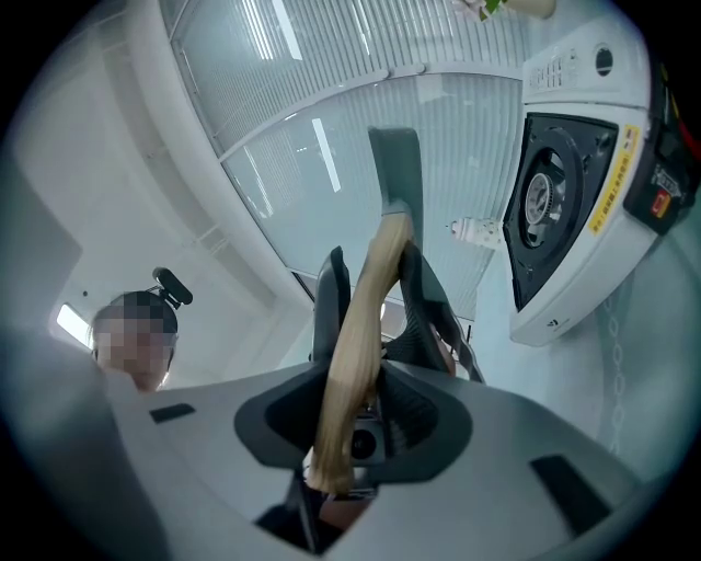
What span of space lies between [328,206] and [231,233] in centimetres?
169.1

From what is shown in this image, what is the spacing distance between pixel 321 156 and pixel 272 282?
85.08 inches

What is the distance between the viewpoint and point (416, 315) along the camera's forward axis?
0.108m

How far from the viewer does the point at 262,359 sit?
2.198m

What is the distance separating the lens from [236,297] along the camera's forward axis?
2.185 meters

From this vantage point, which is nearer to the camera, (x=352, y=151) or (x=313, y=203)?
(x=352, y=151)

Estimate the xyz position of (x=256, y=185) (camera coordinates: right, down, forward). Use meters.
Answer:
(-0.627, -0.611, 0.900)

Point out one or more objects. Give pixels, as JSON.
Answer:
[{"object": "pan", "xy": [395, 164]}]

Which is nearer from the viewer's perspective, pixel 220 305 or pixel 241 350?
pixel 220 305

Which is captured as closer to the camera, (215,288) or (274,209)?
(274,209)

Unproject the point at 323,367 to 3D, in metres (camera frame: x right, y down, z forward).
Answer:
(-0.016, 0.047, 0.081)

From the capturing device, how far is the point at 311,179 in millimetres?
699

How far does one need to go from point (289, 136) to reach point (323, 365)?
0.856m

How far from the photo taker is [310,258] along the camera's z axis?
4.164 feet

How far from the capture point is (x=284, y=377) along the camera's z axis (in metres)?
0.075

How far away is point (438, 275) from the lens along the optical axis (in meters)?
0.782

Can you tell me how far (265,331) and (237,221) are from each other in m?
1.855

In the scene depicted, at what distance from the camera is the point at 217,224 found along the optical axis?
1.750 meters
